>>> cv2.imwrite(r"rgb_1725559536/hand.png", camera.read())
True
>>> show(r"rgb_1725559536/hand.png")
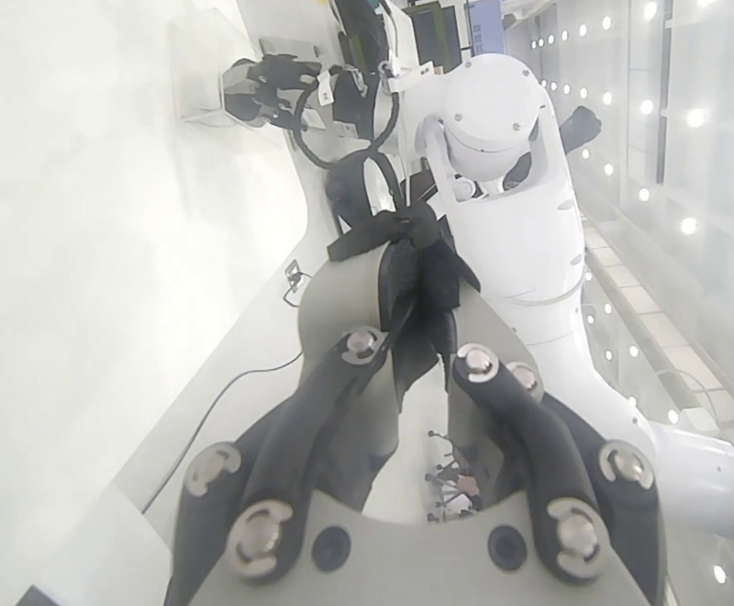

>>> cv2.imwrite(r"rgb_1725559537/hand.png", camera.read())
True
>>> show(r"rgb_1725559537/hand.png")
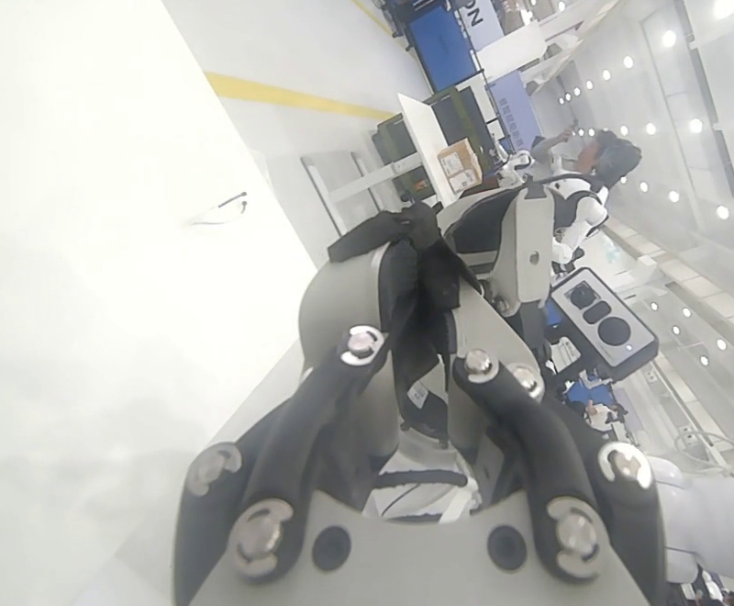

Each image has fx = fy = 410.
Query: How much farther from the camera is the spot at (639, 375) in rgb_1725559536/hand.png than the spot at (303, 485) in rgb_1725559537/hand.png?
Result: 552.6 cm.
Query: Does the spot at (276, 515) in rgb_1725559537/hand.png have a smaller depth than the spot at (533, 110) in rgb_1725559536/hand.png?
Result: Yep.
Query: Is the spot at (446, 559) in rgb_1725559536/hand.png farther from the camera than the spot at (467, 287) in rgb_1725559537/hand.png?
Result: Nope.
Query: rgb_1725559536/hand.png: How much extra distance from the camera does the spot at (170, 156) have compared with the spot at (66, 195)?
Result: Roughly 7.5 cm.
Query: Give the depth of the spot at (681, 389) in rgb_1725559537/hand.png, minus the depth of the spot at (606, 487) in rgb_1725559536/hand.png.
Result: 517.6 cm.
